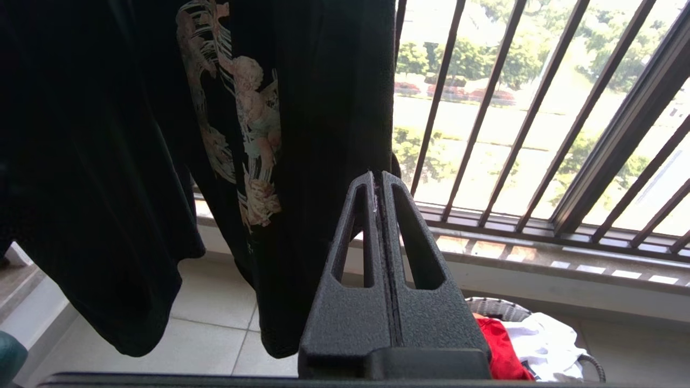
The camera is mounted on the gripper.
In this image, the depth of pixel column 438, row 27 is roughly 81.0 cm.
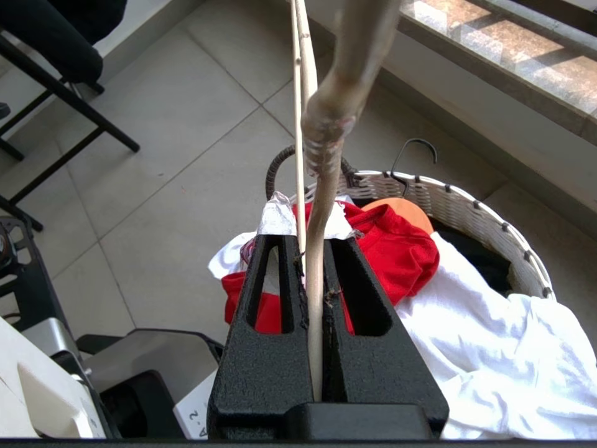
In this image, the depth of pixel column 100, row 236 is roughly 111.4 cm.
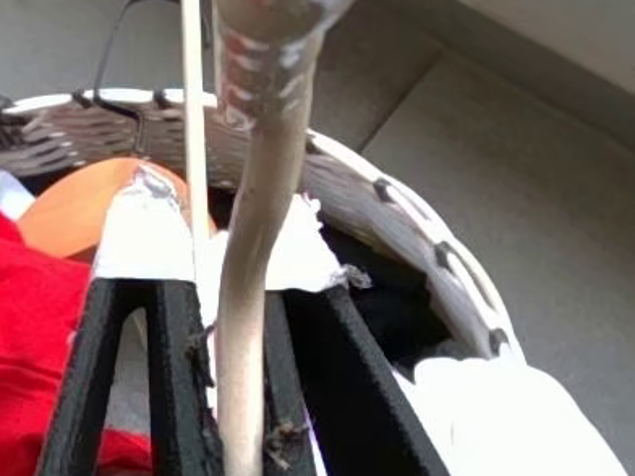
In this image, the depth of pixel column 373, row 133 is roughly 82.5 cm.
